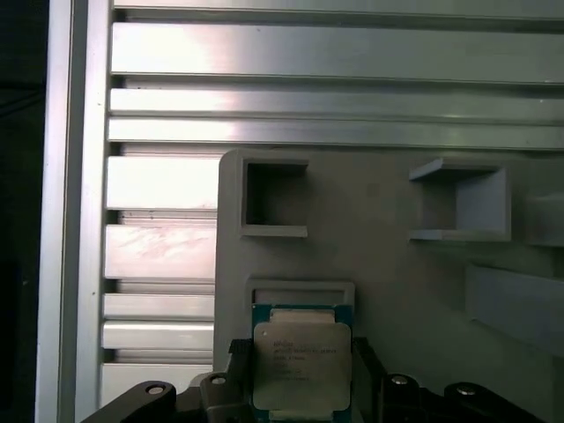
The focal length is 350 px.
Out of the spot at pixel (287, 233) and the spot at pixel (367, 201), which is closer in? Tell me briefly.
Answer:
Looks like the spot at pixel (287, 233).
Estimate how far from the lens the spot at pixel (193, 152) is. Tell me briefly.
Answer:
Somewhere near 20.6 centimetres.
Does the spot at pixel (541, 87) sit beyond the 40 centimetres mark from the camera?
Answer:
no
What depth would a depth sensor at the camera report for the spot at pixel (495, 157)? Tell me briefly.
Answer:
About 20.7 centimetres.
